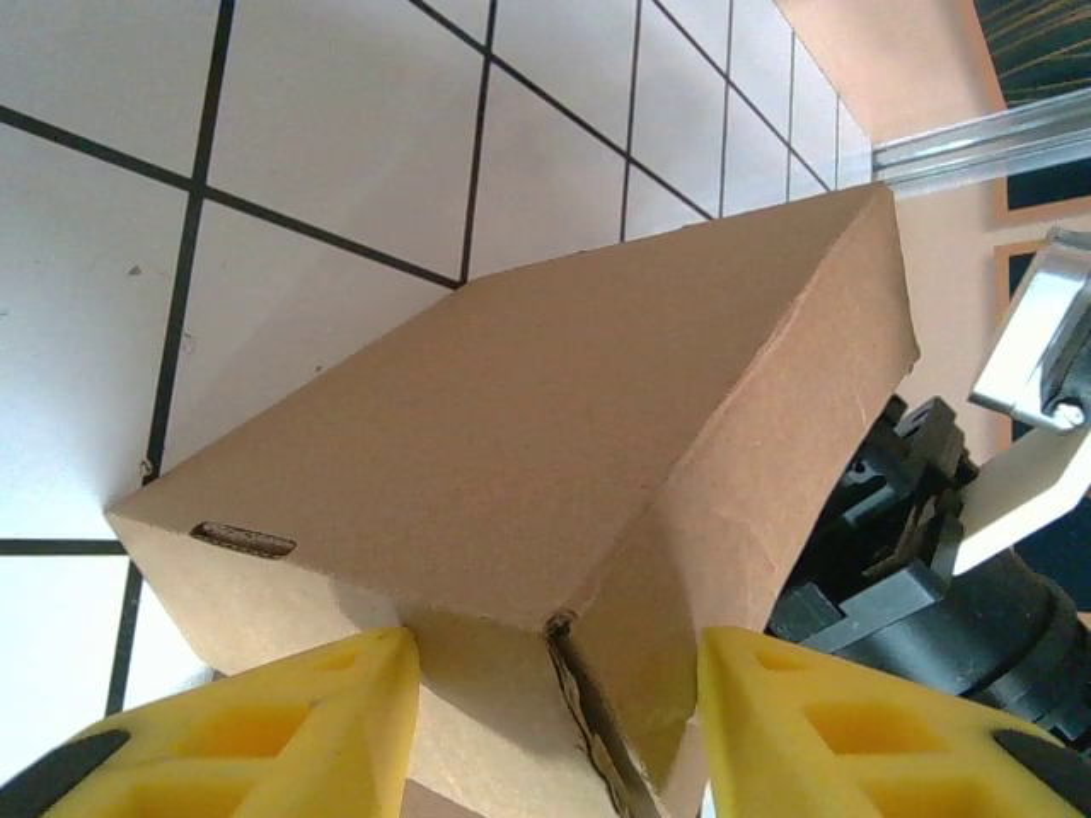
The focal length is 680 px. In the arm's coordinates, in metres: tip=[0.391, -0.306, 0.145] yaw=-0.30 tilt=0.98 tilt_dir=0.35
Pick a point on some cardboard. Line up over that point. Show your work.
Cardboard: at (577, 467)
Spot straight below the gripper: (552, 658)
Offset right in the image ≈ 0.009 m
Offset up in the image ≈ 0.026 m
Image right, in the arm's axes = (cos(yaw), sin(yaw)) = (cos(-0.30), sin(-0.30)) = (0.955, -0.296)
Image up, in the arm's axes = (-sin(yaw), cos(yaw)) = (0.296, 0.955)
Move = offset right × image right + offset up × image up = 0.009 × (0.955, -0.296) + 0.026 × (0.296, 0.955) = (0.016, 0.022) m
Goal = tip + move = (0.391, -0.306) + (0.016, 0.022) = (0.407, -0.284) m
Distance to move = √(0.016² + 0.022²) = 0.027 m
Lined up to begin with (within 0.02 m)? 0.027 ≥ 0.02, so no
